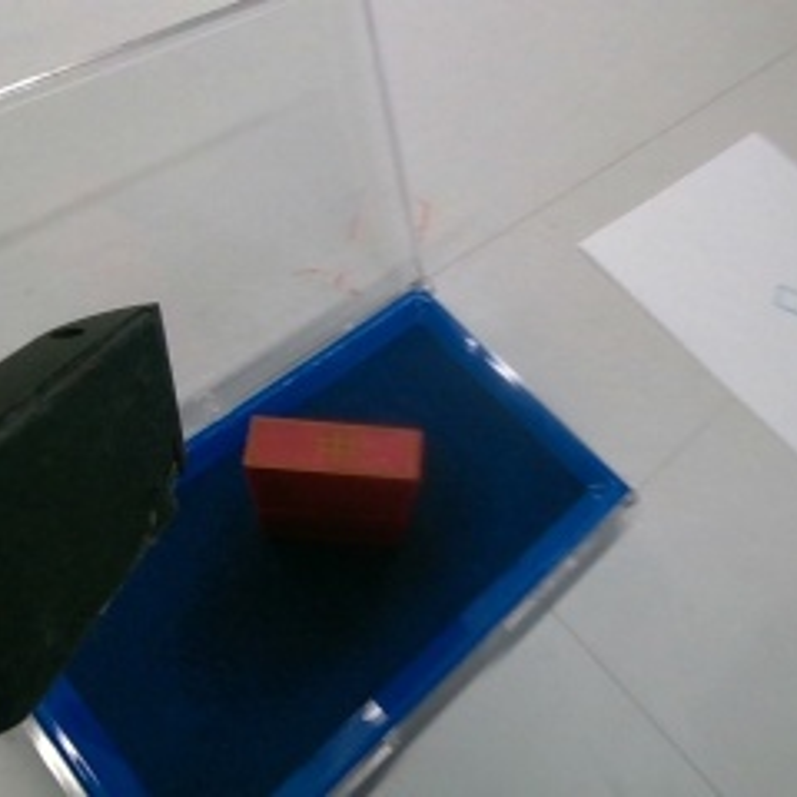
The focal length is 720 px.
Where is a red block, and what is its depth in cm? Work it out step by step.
Position in the image: (330, 473)
Endpoints: (245, 475), (418, 489)
Span in pixels = sqrt((418 - 245)^2 + (489 - 475)^2) = 174 px
True span ≈ 3.3 cm
Distance = focal length * true span / span in pixels = 720 * 3.3 / 174 = 13.7 cm
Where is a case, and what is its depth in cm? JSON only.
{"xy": [174, 174], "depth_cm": 23.0}
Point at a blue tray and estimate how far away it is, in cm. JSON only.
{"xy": [267, 652], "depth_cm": 15.5}
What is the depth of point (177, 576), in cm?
15.9
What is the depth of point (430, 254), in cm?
23.4
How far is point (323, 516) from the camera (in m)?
0.154
